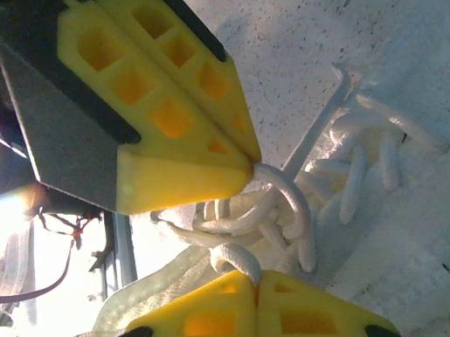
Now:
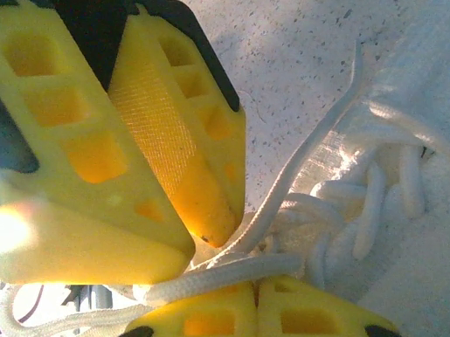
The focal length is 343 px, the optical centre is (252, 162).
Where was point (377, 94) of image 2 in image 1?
[364, 88]
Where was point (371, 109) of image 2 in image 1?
[358, 100]
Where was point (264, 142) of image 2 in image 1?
[271, 123]
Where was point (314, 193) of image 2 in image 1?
[307, 169]
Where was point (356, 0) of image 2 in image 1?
out of view
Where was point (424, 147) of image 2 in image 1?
[403, 132]
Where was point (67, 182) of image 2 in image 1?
moved
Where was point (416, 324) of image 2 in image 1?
[392, 276]
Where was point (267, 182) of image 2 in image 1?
[275, 160]
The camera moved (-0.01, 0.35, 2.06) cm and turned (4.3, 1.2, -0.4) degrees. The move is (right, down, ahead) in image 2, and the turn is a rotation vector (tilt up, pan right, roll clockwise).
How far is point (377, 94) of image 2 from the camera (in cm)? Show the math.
In image 1: (364, 88)
Lens distortion: small
Without the rotation = (364, 88) rotated by (-4.3, -1.2, 0.4) degrees = (355, 116)
Parallax in x = 355 - 377 = -22 px
Pixels from centre = 355 - 252 = 103 px
Depth = (focal length * move right - pixels from centre * move ahead) / parallax = (343 * (-0.01) - 103 * 2.06) / (-22) = (-3.43 - 212.18) / (-22) = -215.61 / (-22) = 9.8 cm
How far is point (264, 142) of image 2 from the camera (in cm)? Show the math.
In image 1: (271, 123)
Lens distortion: small
Without the rotation = (271, 123) rotated by (-4.3, -1.2, 0.4) degrees = (264, 149)
Parallax in y = 149 - 142 = 7 px, too small to triangulate
Depth ≈ 20.9 cm
